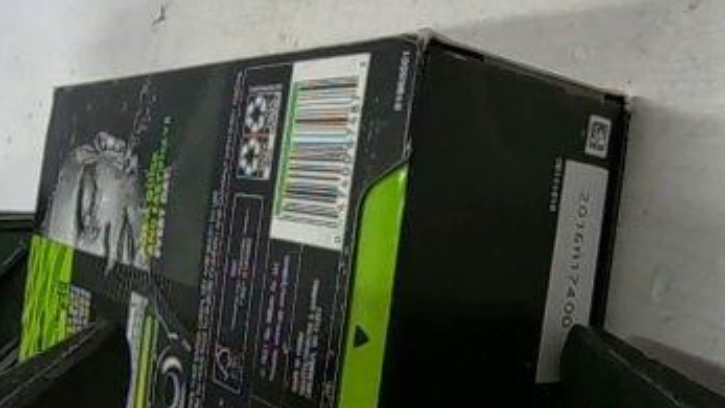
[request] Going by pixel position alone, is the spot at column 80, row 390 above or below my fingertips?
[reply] below
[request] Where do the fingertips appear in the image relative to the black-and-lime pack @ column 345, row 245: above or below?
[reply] below
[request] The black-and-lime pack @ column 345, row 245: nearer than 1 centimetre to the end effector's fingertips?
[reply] no
